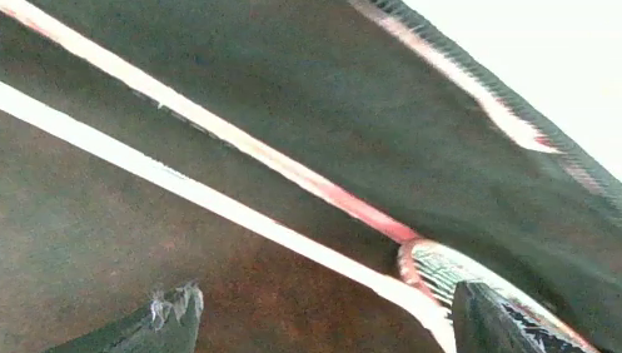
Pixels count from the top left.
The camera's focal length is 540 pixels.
- How far does the spot at pixel (x=494, y=342) sit from the spot at pixel (x=616, y=9)? In inches, please. Reply in plain English.
- Estimated: 13.5 in.
- Of the spot at pixel (x=494, y=342) and the spot at pixel (x=193, y=311), is the latter farther from the camera? True or false?
- True
- Find the distance between the spot at pixel (x=556, y=43) and the spot at pixel (x=182, y=338). In inches, please. Reply in plain English.
- It's about 12.5 in.
- Pick the nearer of the spot at pixel (x=182, y=338) and the spot at pixel (x=556, y=43). Reply in plain English.
- Closer: the spot at pixel (x=182, y=338)
- distance from camera to the spot at pixel (x=616, y=9)? In inches, please. Reply in plain English.
- It's 14.3 in away.
